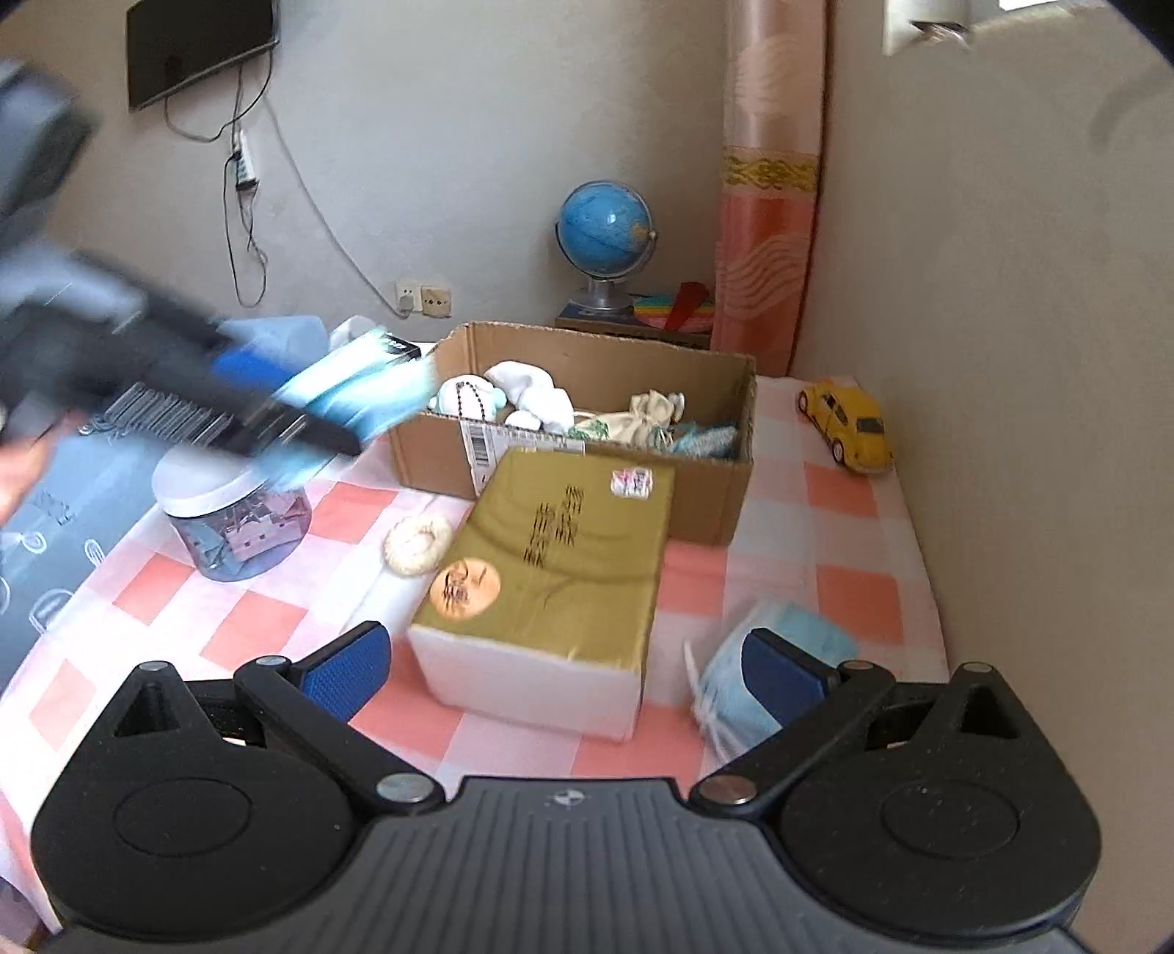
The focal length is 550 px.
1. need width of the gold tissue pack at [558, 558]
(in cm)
9.3 cm
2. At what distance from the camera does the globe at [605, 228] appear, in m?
0.996 m
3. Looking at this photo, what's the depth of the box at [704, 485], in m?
0.294 m
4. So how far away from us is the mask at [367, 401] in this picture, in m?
0.201 m
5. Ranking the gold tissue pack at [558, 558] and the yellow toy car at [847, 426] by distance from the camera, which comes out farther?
the yellow toy car
